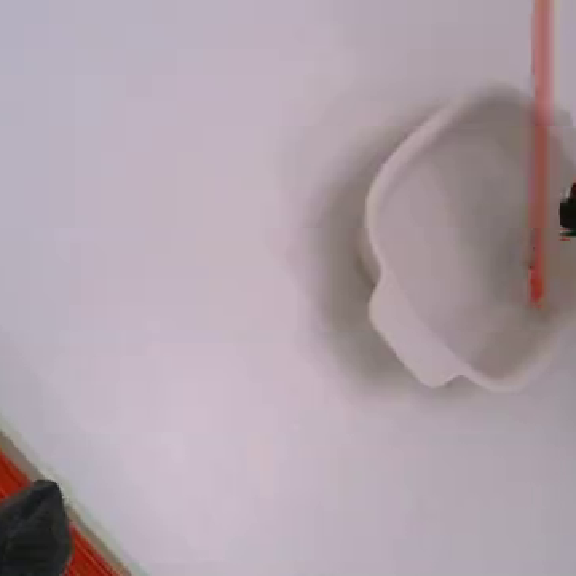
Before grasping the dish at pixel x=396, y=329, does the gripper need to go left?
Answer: no
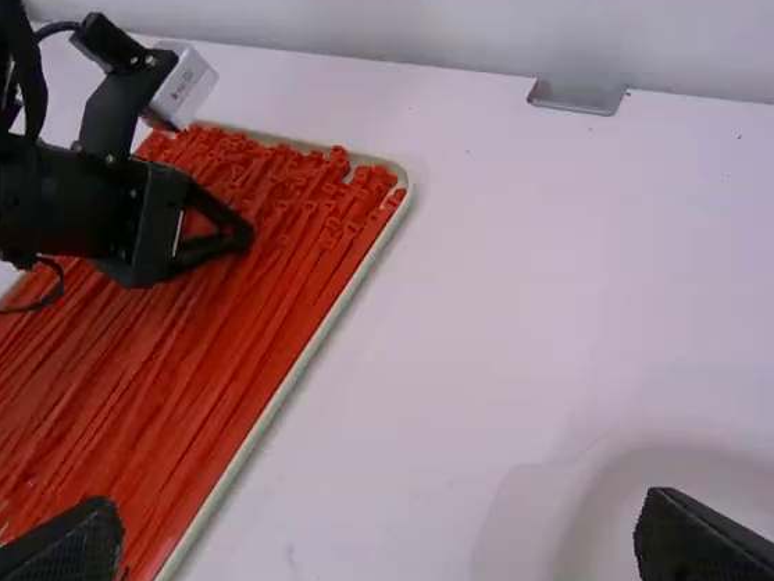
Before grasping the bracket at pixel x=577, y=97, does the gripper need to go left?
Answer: no
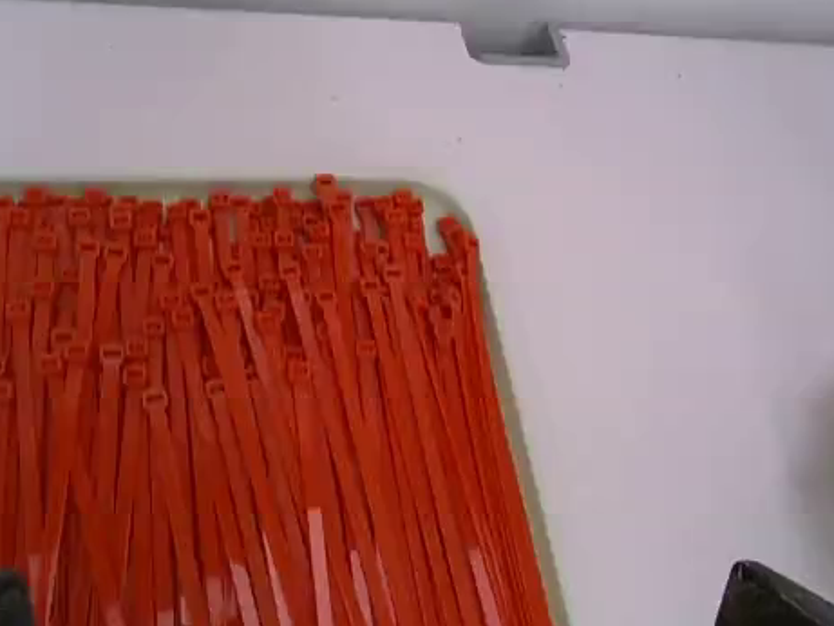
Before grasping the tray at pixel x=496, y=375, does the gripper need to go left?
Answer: no
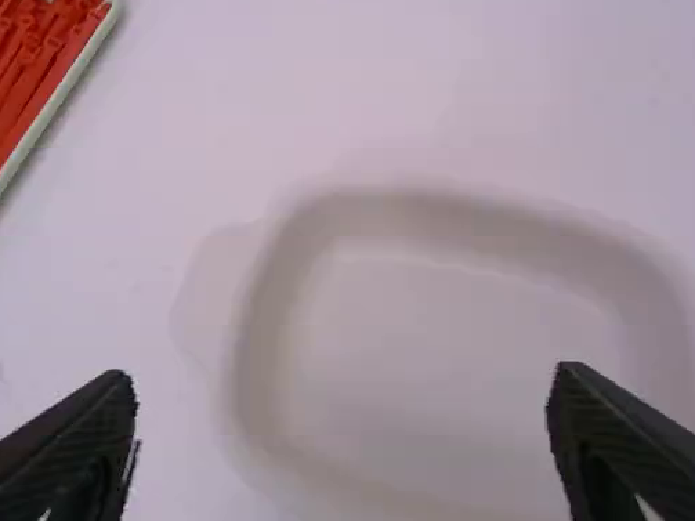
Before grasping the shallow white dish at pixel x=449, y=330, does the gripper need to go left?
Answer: no
